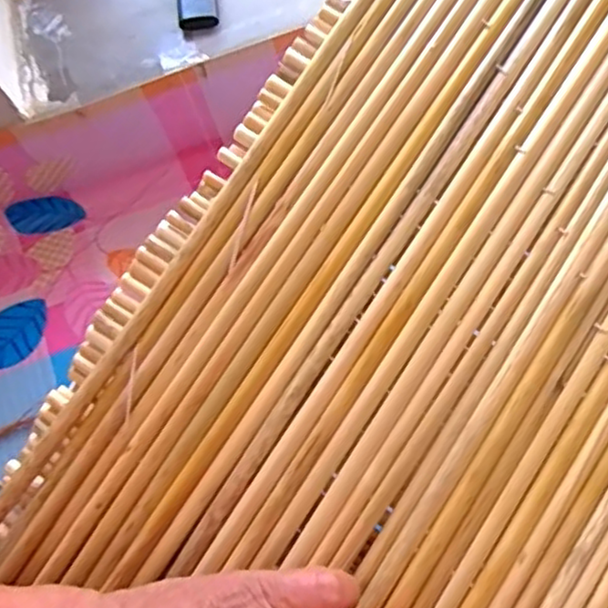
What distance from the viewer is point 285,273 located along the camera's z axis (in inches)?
12.30

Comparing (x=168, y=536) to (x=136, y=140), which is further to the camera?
(x=136, y=140)

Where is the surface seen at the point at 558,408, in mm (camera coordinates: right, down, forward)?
(113, 46, 283)

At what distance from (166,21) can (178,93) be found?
3.06 inches

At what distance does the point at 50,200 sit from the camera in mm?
824

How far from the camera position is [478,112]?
305 millimetres

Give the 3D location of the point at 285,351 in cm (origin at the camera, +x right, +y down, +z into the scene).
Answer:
(-0.8, 2.2, 30.9)

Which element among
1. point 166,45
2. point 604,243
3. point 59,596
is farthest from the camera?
point 166,45

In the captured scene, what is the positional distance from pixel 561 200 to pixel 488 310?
2.48 inches

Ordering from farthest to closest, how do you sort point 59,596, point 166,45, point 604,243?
1. point 166,45
2. point 604,243
3. point 59,596

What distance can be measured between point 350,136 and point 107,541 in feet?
0.716

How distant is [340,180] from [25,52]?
568mm

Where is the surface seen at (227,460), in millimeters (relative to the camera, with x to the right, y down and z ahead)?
(-34, 71, 306)

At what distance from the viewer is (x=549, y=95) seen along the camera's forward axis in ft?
0.984

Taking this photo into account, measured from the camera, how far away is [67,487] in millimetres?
320

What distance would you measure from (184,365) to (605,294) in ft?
0.646

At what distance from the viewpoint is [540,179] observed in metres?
0.297

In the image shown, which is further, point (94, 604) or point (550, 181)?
point (550, 181)

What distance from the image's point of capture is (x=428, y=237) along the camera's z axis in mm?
303

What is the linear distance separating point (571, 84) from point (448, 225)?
91mm

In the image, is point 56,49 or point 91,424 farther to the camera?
point 56,49

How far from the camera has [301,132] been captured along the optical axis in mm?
319

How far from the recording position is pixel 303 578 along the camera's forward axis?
0.255 m
